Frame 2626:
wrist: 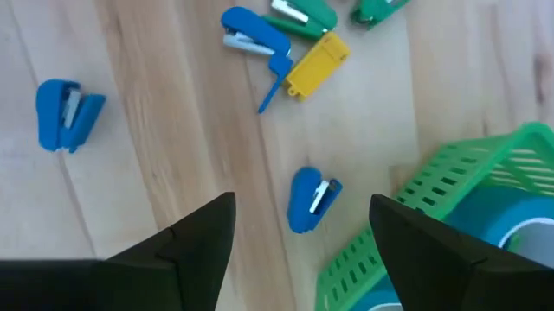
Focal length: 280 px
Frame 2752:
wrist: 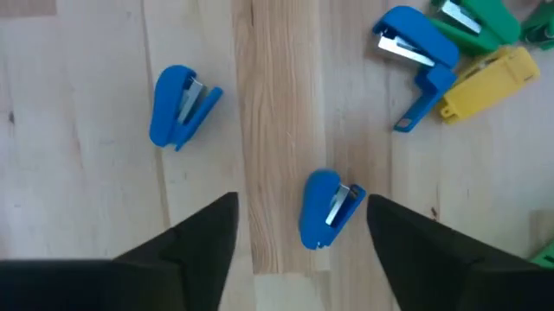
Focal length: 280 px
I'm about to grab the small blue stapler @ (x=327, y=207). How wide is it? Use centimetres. 2.6
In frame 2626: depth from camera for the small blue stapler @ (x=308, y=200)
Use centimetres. 16.6
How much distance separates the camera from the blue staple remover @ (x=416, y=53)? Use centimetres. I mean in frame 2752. 12.8
